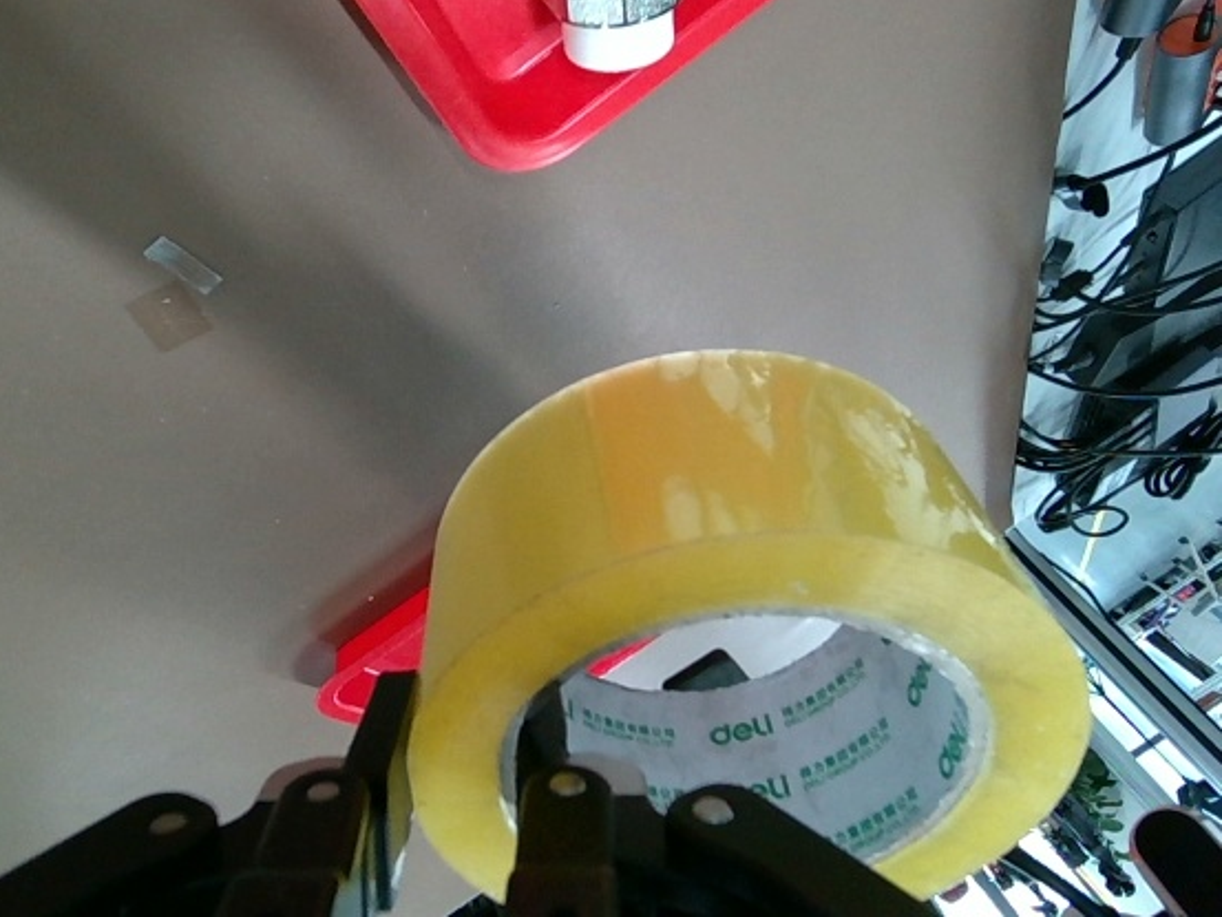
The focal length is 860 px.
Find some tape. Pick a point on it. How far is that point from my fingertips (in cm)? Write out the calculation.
Where the fingertips would meet: at (468, 720), depth ≈ 16.4 cm
Tape: at (763, 491), depth ≈ 11.8 cm
Ahead = object depth - fingertip depth = 11.8 - 16.4 = -4.6 cm
Right of the fingertips ≈ 4.4 cm
Down from the fingertips ≈ -4.9 cm
Total distance = sqrt(ahead^2 + right^2 + down^2) = sqrt((-4.6)^2 + 4.4^2 + (-4.9)^2) = 8.0 cm
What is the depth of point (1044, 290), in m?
0.675
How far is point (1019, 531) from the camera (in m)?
1.086
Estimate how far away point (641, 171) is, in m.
0.399
